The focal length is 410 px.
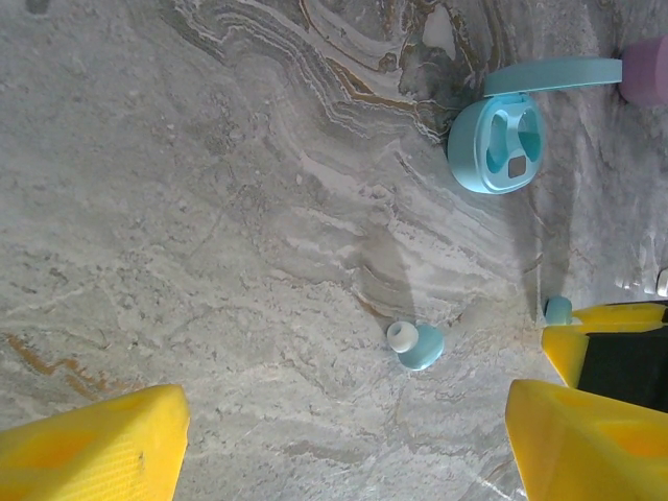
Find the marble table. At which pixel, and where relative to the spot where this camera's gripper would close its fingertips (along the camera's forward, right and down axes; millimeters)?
(209, 209), offset (19, -37, -46)

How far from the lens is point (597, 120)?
27.9 cm

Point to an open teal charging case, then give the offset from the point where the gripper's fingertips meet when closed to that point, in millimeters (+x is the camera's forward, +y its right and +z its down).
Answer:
(499, 141), offset (79, 66, -81)

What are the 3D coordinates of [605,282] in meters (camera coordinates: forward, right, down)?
(0.340, 0.223, 0.026)

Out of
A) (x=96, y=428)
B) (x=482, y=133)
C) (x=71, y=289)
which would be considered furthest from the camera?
(x=482, y=133)

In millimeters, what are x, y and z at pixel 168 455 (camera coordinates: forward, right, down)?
(85, -36, 43)

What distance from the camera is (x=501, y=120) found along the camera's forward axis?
0.562 ft

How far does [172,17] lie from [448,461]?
22.7 cm

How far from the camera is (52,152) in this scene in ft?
0.288

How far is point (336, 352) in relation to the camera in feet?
0.495

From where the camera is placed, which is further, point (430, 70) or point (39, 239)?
point (430, 70)

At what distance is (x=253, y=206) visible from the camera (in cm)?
12.0

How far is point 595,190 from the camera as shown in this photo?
29.4 cm

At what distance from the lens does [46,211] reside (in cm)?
8.8

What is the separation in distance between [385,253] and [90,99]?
0.107 m

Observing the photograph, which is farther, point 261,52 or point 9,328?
point 261,52

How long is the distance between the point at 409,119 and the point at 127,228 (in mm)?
108

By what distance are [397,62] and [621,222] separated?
0.296m

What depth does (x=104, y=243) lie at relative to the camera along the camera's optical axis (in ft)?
0.318
